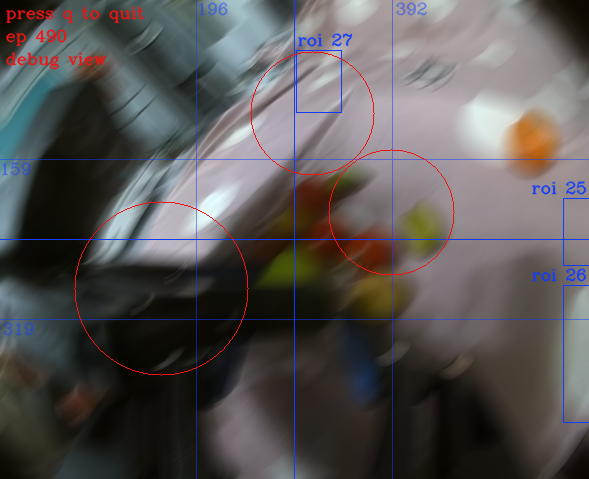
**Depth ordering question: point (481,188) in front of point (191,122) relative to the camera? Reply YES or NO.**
YES

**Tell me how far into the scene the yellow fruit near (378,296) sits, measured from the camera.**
That's 4.1 inches.

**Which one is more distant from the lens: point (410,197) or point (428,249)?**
The more distant is point (410,197).

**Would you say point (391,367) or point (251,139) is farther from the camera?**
My answer is point (251,139).

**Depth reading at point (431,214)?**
Around 5.1 inches.

